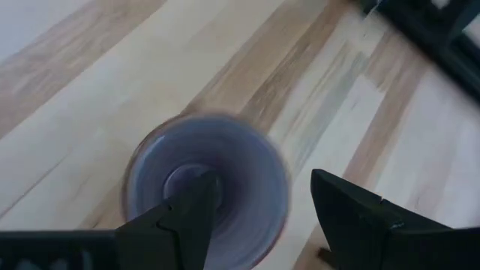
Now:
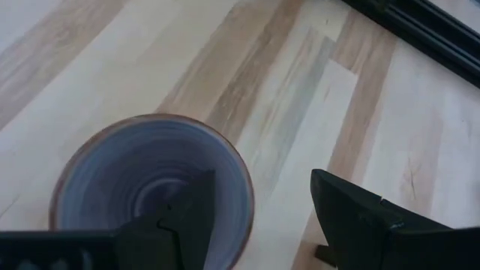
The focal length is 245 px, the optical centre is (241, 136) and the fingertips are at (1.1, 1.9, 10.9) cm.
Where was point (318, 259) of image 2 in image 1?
[321, 260]
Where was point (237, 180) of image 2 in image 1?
[270, 172]
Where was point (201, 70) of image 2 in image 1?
[241, 65]
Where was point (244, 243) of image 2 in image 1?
[273, 237]
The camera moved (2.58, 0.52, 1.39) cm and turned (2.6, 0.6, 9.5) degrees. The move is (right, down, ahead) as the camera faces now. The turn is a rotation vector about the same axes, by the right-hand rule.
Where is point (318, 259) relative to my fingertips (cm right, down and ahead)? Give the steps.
Match in image 1: (321, 260)
Lens distortion: small
Corrected for the turn = (321, 260) rotated by (-2.6, -0.6, -9.5) degrees = (341, 259)
Shift in x = 341 - 318 = 23 px
Pixels from centre = 341 - 241 = 100 px
Depth = (focal length × move right - pixels from centre × move ahead) / shift = (245 × 2.58 - 100 × 1.39) / 23 = (632.1 - 139) / 23 = 493.1 / 23 = 21.4 cm
Right of the camera ≈ 6.8 cm
Down from the camera ≈ 10.9 cm
Offset = (right, down, depth) - fingertips = (6.8, 10.9, 21.4) - (1.1, 1.9, 10.9) = (5.7, 9.0, 10.5) cm
Between the fingers? no
